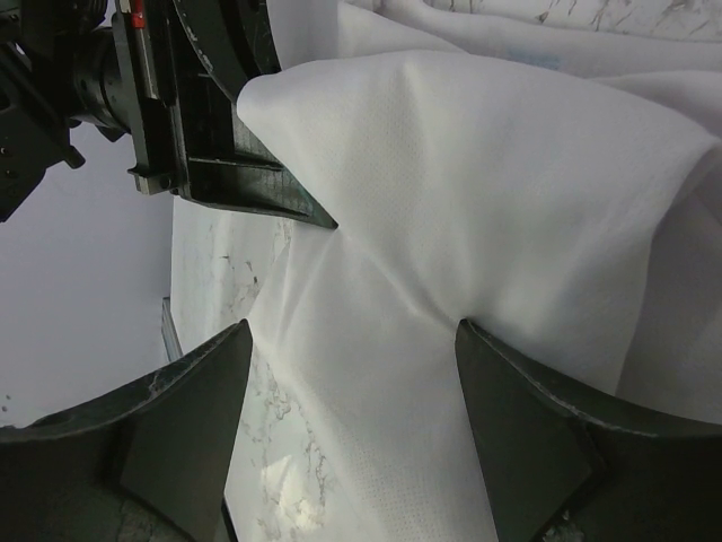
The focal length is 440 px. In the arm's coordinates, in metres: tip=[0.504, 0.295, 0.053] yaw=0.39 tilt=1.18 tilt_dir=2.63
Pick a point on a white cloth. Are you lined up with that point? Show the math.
White cloth: pixel (504, 194)
Spot straight below the gripper: (420, 324)
Error right in the picture: about 0.042 m
Error up in the picture: about 0.043 m
Picture right, in the arm's axes = (cos(yaw), sin(yaw)) = (cos(0.39), sin(0.39)) = (0.925, 0.380)
Picture up, in the arm's axes = (-sin(yaw), cos(yaw)) = (-0.380, 0.925)
Move = error right * picture right + error up * picture up = 0.042 * (0.925, 0.380) + 0.043 * (-0.380, 0.925) = (0.023, 0.056) m
New position = tip + move = (0.504, 0.295) + (0.023, 0.056) = (0.527, 0.351) m
Length of the move = sqrt(0.023^2 + 0.056^2) = 0.061 m
Lined up (within 0.02 m)? 0.061 >= 0.02, so no
